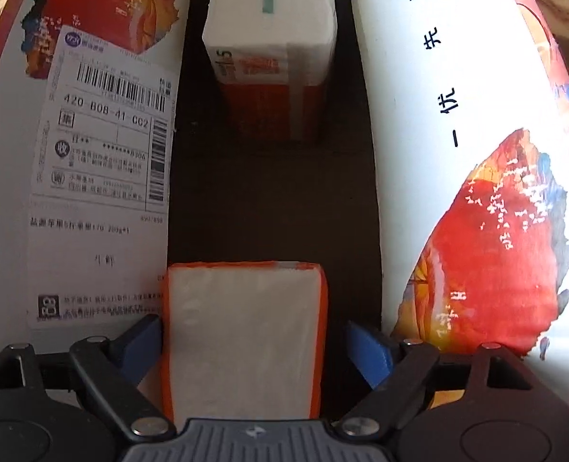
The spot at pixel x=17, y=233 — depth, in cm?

Around 8.0 centimetres

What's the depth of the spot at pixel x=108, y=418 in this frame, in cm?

Around 5.8 centimetres

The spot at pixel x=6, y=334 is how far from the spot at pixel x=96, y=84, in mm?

Around 89 millimetres

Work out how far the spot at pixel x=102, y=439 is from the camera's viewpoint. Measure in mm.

Around 48 millimetres

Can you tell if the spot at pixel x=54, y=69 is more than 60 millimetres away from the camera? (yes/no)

Yes

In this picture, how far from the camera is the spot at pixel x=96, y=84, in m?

Around 0.107 metres

